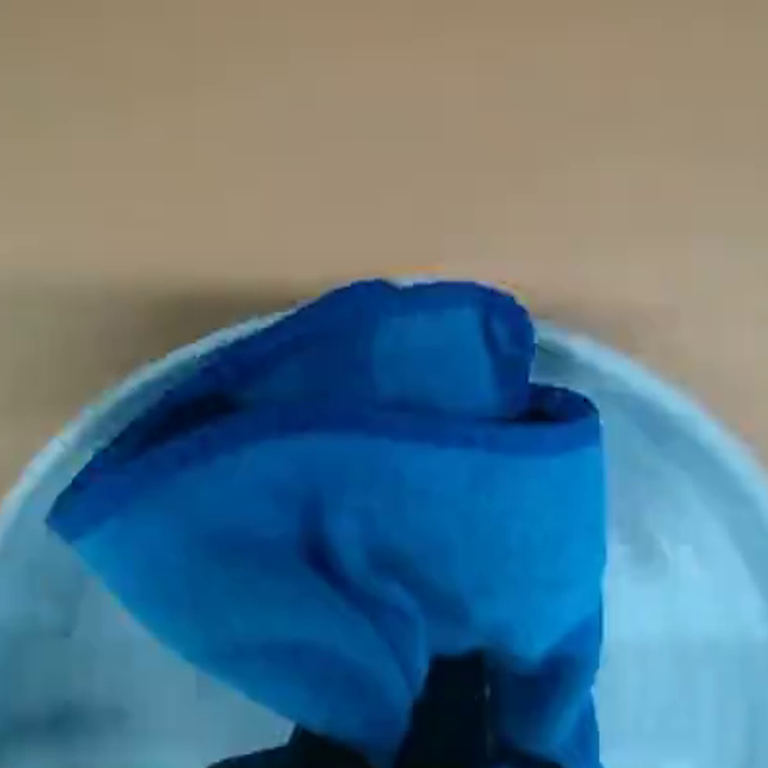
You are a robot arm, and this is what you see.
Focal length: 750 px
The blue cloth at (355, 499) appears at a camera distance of 13.8cm.
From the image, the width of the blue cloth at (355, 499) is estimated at 10.4cm.
